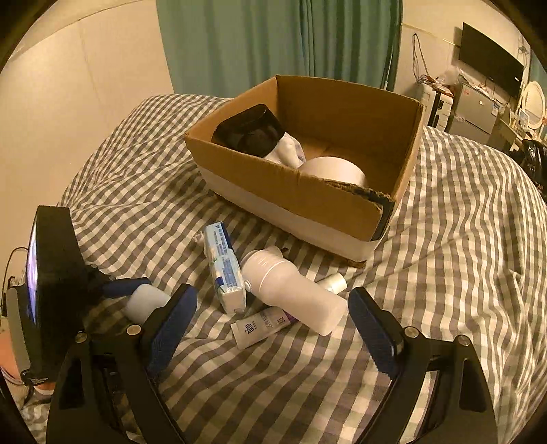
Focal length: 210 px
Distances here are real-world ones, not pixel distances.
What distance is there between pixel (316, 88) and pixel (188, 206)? 24.7 centimetres
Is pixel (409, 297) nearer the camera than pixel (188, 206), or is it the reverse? pixel (409, 297)
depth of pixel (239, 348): 16.3 centimetres
